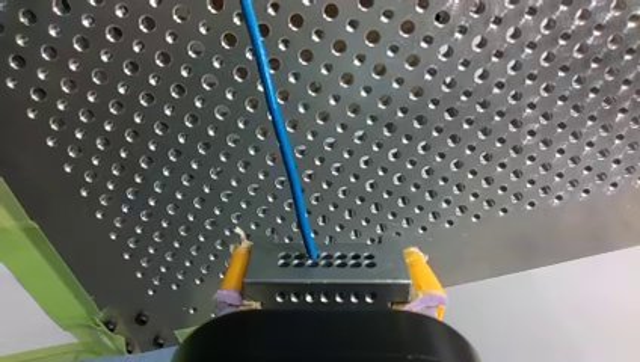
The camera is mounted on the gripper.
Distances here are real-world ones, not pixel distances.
Operator: The point at (104,311) is how far from the point at (193,118)?
Robot: Close to 19.7 centimeters.
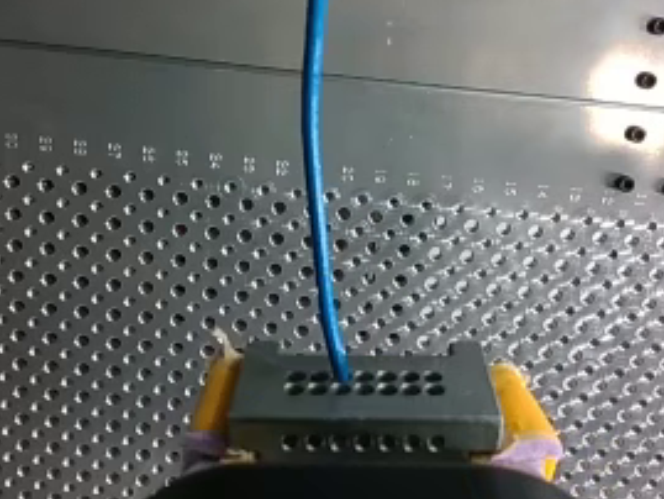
Operator: The point at (504,100) is how far from the point at (428,48)?
Robot: Close to 5.4 centimeters.
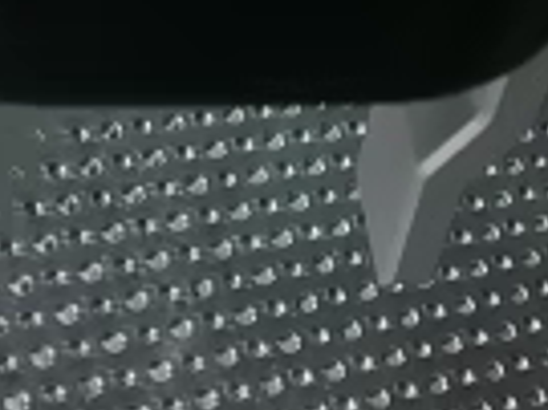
Operator: The point at (168,274) is how far from the point at (278,123)?
Robot: Close to 9.2 centimeters.
